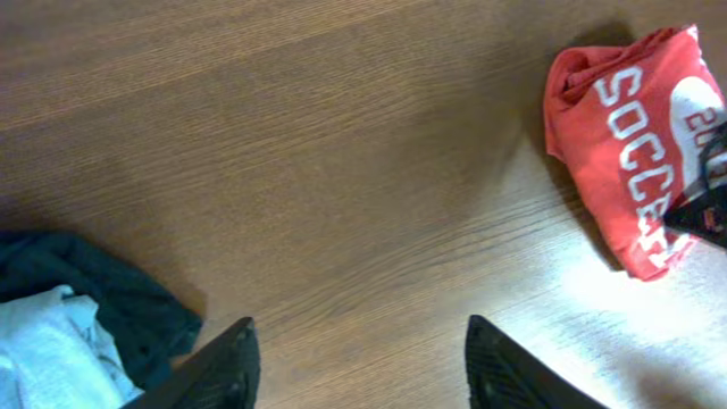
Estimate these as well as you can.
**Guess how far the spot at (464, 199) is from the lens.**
The depth is 39.4 cm.

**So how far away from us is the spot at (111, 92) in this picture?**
Looks like 34.4 cm.

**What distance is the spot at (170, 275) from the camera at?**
Roughly 35.4 cm from the viewpoint.

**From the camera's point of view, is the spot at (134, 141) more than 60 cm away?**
No.

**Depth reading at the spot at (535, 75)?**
About 40.3 cm from the camera.

